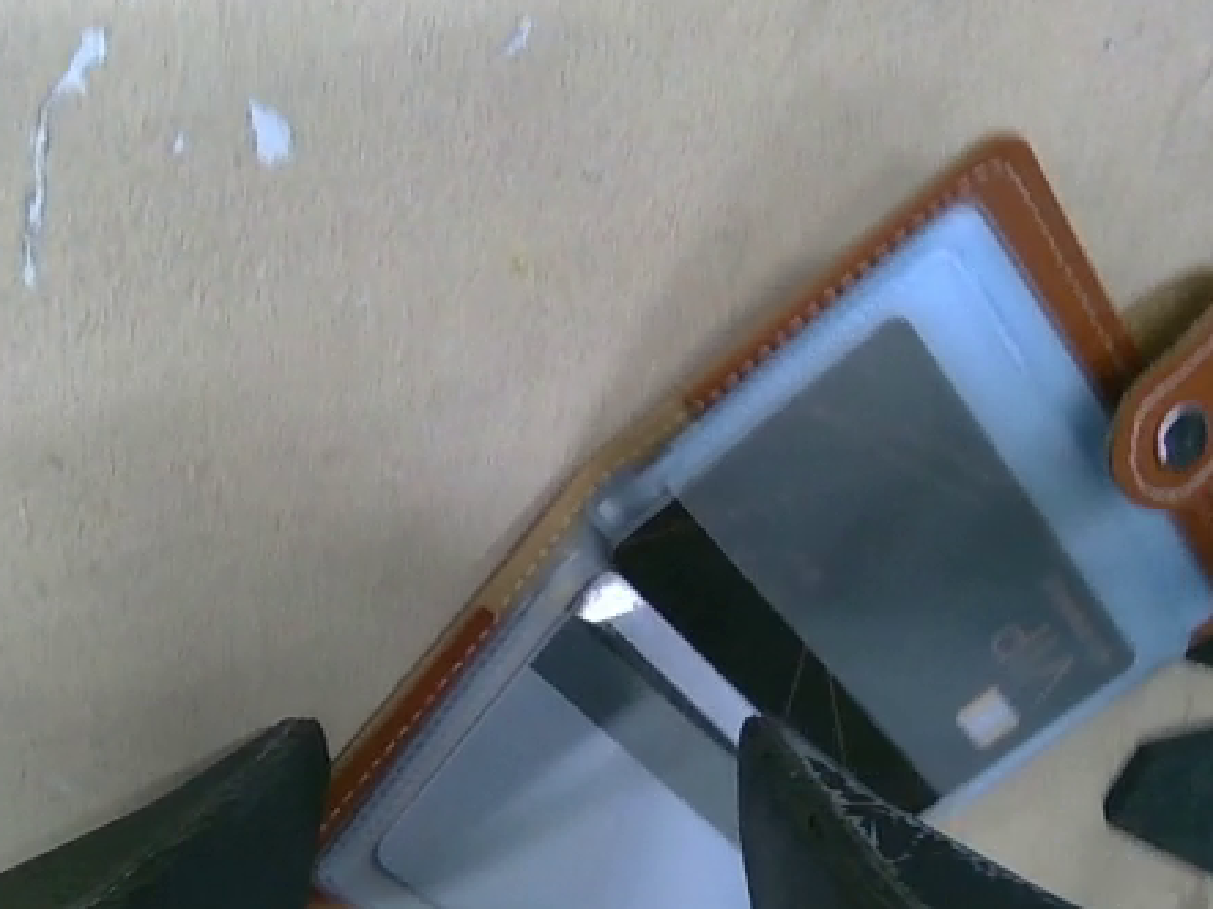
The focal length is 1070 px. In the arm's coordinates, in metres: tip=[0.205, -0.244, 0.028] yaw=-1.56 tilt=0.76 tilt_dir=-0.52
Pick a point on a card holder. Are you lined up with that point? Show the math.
Card holder: pixel (532, 896)
Going straight down, the gripper lands at: (502, 721)
Offset right in the picture ~ 0.005 m
Offset up in the picture ~ -0.030 m
Picture right, in the arm's axes = (cos(yaw), sin(yaw)) = (cos(-1.56), sin(-1.56)) = (0.011, -1.000)
Picture up, in the arm's axes = (-sin(yaw), cos(yaw)) = (1.000, 0.011)
Move = offset right * picture right + offset up * picture up = 0.005 * (0.011, -1.000) + (-0.030) * (1.000, 0.011) = (-0.030, -0.005) m
Target = tip + move = (0.205, -0.244) + (-0.030, -0.005) = (0.175, -0.249) m
Length of the move = sqrt((-0.030)**2 + (-0.005)**2) = 0.030 m
Lined up (within 0.02 m)? 0.030 >= 0.02, so no
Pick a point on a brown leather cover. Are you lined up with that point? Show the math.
Brown leather cover: pixel (1184, 349)
Going straight down, the gripper lands at: (502, 721)
Offset right in the picture ~ 0.102 m
Offset up in the picture ~ 0.054 m
Picture right, in the arm's axes = (cos(yaw), sin(yaw)) = (cos(-1.56), sin(-1.56)) = (0.011, -1.000)
Picture up, in the arm's axes = (-sin(yaw), cos(yaw)) = (1.000, 0.011)
Move = offset right * picture right + offset up * picture up = 0.102 * (0.011, -1.000) + 0.054 * (1.000, 0.011) = (0.055, -0.101) m
Target = tip + move = (0.205, -0.244) + (0.055, -0.101) = (0.260, -0.345) m
Length of the move = sqrt(0.055**2 + (-0.101)**2) = 0.115 m
Lined up (within 0.02 m)? 0.115 >= 0.02, so no
